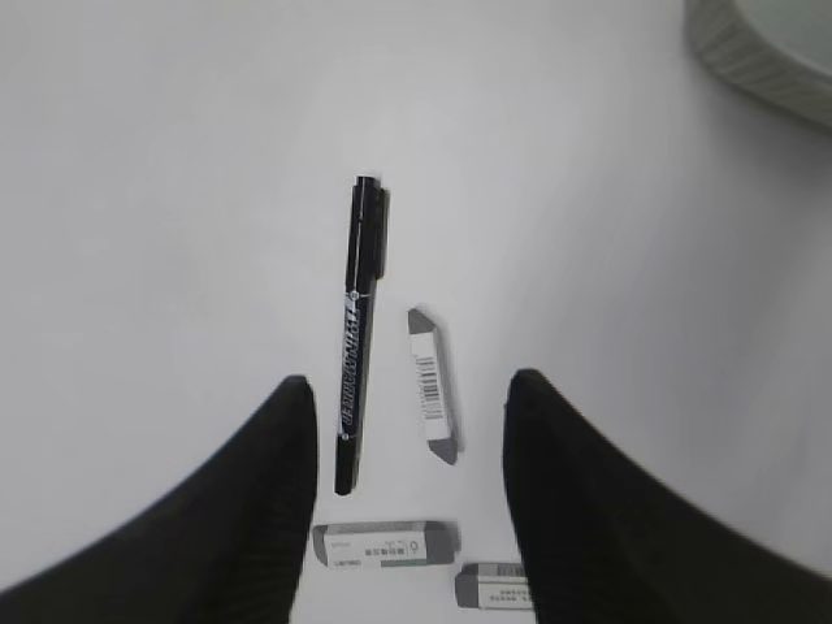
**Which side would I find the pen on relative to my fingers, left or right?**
left

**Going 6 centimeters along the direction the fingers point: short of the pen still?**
yes

